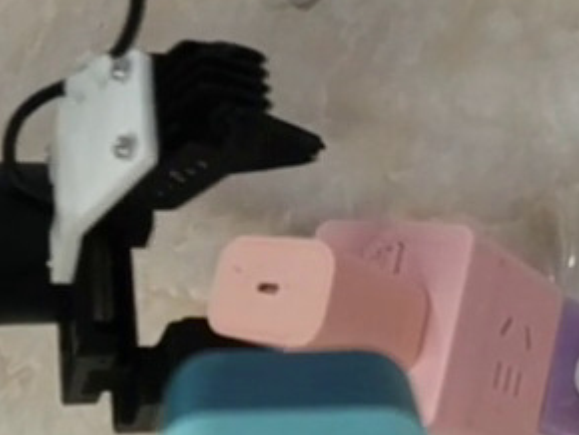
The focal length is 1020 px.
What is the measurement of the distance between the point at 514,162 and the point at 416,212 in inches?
1.82

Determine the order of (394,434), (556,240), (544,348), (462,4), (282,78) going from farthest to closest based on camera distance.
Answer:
(282,78) → (462,4) → (556,240) → (544,348) → (394,434)

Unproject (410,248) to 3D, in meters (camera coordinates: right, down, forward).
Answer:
(0.035, 0.009, 0.292)

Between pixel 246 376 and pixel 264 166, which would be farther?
pixel 264 166

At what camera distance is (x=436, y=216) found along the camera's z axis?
403mm

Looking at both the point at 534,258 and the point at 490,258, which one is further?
the point at 534,258

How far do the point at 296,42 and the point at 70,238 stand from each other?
0.726 ft

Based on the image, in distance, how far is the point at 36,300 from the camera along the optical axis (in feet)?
1.08

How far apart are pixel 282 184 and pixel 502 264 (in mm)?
187

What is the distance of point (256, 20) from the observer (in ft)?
1.69

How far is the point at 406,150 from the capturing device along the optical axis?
1.388 feet

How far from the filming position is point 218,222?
1.594ft

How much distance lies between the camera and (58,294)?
1.080ft

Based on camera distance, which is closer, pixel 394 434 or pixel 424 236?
pixel 394 434

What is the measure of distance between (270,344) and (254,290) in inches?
0.61

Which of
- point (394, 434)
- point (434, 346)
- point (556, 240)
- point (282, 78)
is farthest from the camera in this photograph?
point (282, 78)

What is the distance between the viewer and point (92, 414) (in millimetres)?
502

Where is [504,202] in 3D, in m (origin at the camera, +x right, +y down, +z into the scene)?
(0.082, -0.005, 0.383)

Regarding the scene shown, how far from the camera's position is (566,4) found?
1.289 ft

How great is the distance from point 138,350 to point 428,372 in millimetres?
104

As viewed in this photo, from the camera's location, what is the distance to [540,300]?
12.13 inches

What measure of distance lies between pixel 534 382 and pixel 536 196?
93 millimetres

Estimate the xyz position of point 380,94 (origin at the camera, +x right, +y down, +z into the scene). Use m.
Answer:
(0.040, -0.054, 0.443)
